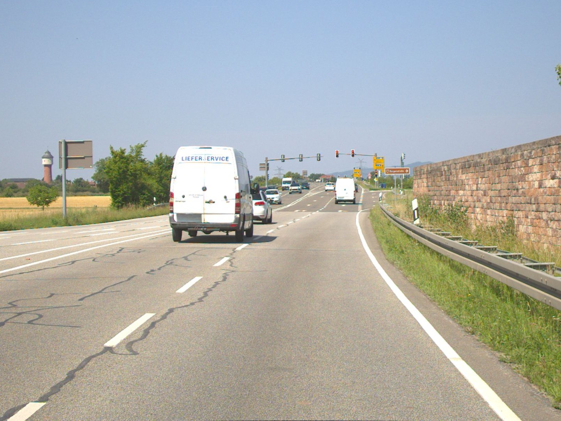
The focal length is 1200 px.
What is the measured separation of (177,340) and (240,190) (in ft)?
64.2

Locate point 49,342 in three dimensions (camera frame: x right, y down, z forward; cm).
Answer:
(-226, 128, 1179)

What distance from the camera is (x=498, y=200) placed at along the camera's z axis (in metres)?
29.5

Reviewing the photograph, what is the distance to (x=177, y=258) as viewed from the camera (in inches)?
1004

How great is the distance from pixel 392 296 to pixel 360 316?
9.75 feet

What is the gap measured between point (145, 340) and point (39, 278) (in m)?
8.38

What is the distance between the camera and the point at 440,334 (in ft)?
41.6

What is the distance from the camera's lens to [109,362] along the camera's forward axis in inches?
414

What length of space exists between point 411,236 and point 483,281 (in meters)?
14.8

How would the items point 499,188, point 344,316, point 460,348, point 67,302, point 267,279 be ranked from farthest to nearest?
point 499,188 > point 267,279 > point 67,302 > point 344,316 > point 460,348

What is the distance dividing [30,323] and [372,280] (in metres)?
8.11

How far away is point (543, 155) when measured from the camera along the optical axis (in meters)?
24.1

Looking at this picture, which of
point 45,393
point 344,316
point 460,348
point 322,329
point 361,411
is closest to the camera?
point 361,411

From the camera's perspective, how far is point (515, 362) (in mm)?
10730

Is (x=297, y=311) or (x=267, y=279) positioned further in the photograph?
(x=267, y=279)

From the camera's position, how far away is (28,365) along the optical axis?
1028 centimetres

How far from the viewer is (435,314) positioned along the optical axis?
14.9m

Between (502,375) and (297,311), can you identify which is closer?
(502,375)

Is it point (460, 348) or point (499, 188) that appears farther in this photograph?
point (499, 188)

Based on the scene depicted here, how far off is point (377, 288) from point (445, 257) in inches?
127

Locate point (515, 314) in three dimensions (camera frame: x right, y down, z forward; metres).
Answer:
(2.57, 1.13, 13.08)

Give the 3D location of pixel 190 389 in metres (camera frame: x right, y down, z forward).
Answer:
(-0.69, 1.35, 9.18)

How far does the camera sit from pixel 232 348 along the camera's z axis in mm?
11464
